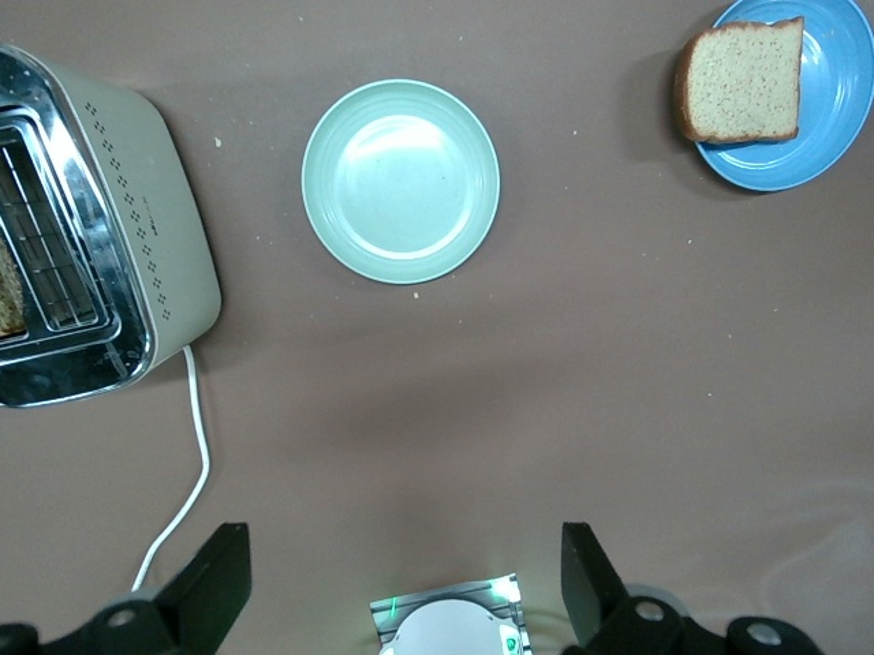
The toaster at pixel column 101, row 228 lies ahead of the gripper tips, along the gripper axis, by 21.9 centimetres.
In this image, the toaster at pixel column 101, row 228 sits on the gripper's left.
